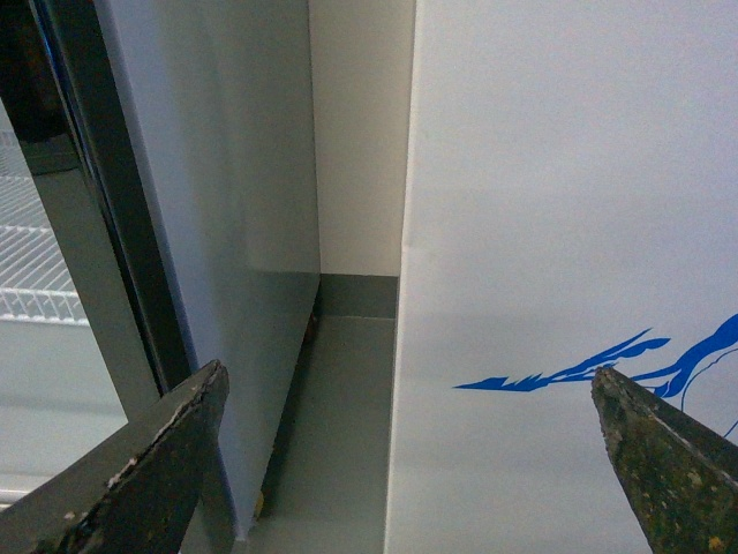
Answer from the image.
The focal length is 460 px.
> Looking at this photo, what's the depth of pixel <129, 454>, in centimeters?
6.9 cm
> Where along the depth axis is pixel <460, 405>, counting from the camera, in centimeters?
29.4 cm
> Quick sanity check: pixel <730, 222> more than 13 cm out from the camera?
Yes
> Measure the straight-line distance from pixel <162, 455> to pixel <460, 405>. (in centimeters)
24.5 cm
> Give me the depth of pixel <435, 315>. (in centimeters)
25.8 cm
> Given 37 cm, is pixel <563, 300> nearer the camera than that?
Yes
